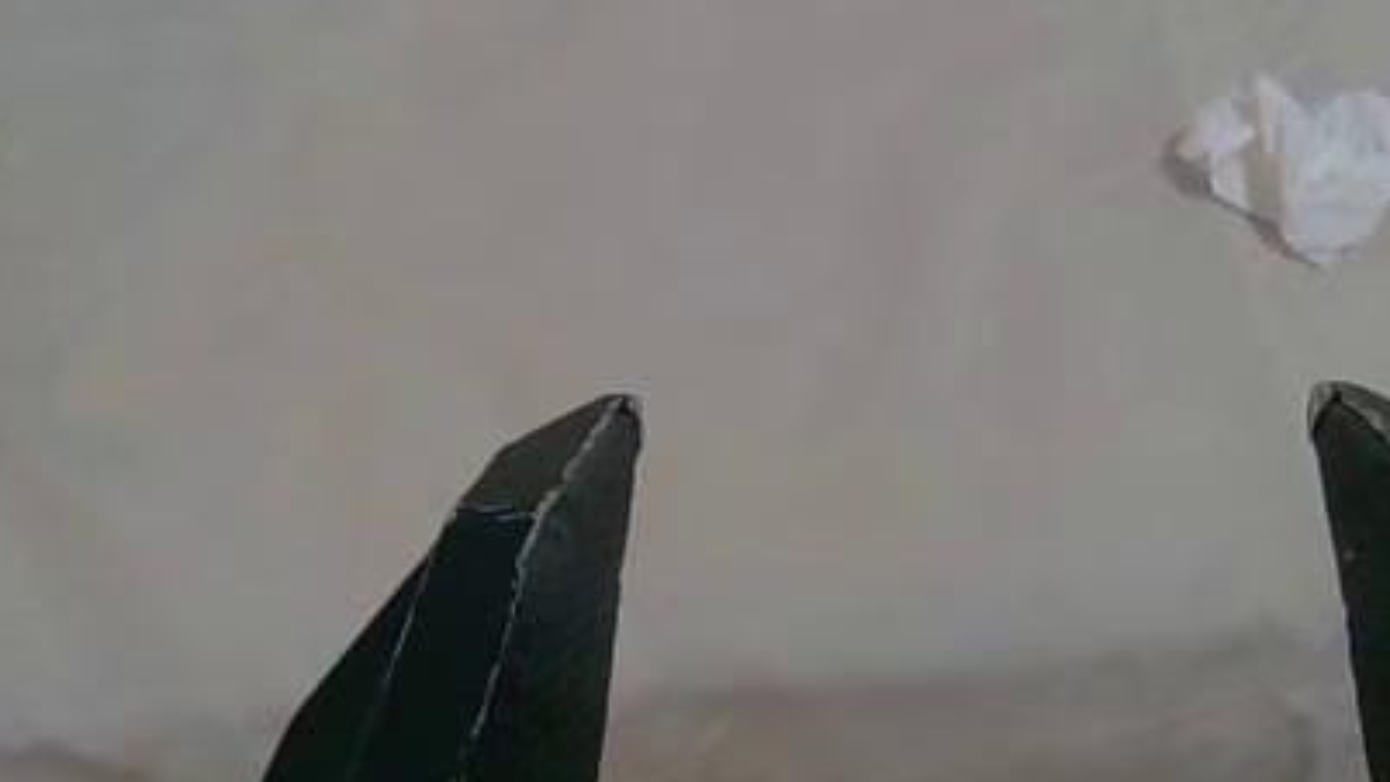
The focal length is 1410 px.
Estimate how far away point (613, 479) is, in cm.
10.6
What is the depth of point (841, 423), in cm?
34.0
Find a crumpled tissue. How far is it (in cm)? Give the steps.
Location: (1308, 160)
Opposite edges: (1221, 95), (1389, 210)
Size in the image = sqrt((1389 - 1221)^2 + (210 - 95)^2) = 204 px
Real size ≈ 5.7 cm
Distance from the camera = focal length * real size / size in the image = 1410 * 5.7 / 204 = 39.4 cm
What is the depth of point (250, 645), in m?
0.308
